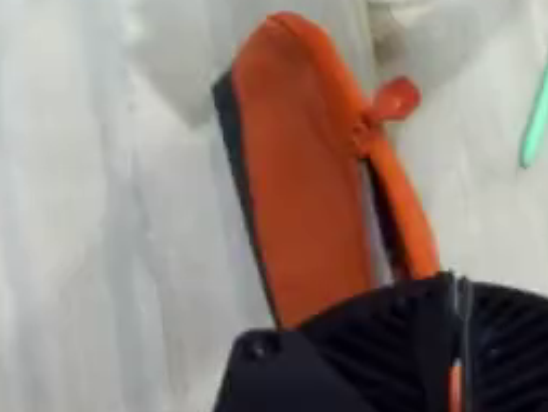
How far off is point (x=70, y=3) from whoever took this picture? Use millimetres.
470 millimetres.

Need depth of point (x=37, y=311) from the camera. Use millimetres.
441 millimetres.

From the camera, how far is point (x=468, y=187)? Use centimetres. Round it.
46 centimetres.

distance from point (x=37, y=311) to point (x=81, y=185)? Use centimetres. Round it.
7 centimetres.

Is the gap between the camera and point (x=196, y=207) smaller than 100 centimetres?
Yes.

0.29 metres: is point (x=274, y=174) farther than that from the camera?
Yes.

